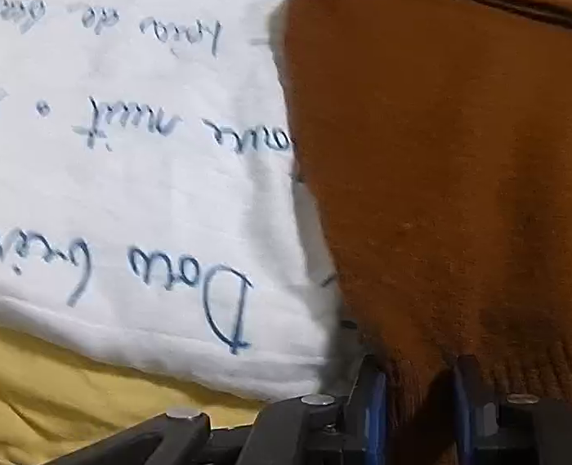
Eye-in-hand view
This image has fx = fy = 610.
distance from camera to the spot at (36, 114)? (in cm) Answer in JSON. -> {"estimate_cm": 20}
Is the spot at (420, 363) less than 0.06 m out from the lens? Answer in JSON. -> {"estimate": false}
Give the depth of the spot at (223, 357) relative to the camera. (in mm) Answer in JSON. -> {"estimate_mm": 152}
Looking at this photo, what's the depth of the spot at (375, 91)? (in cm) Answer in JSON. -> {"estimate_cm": 24}
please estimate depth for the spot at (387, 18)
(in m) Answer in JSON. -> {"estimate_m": 0.29}
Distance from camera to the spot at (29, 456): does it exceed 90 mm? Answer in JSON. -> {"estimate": true}
